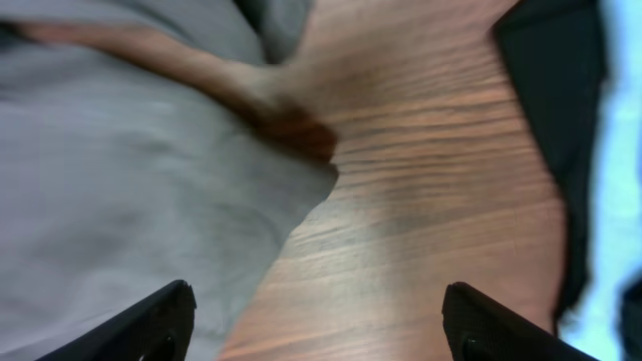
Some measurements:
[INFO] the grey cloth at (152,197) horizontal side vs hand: Left.
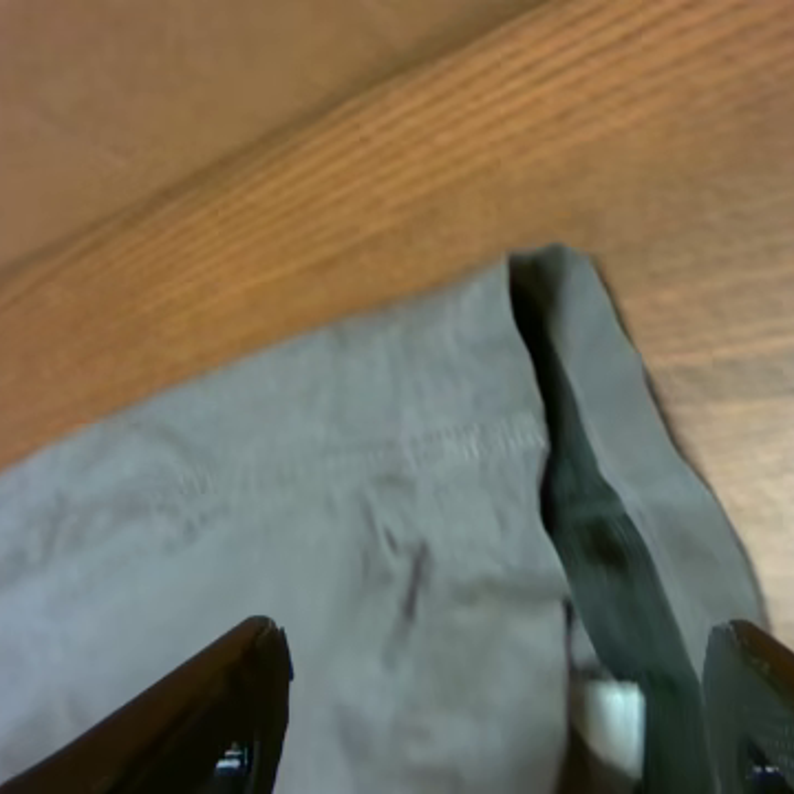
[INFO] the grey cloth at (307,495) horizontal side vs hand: Left.
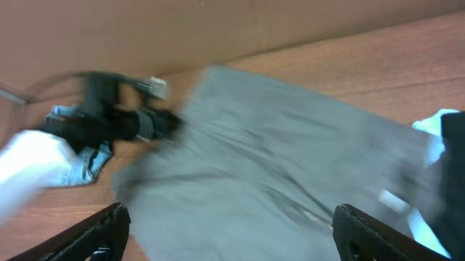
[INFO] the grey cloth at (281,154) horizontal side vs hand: Right.
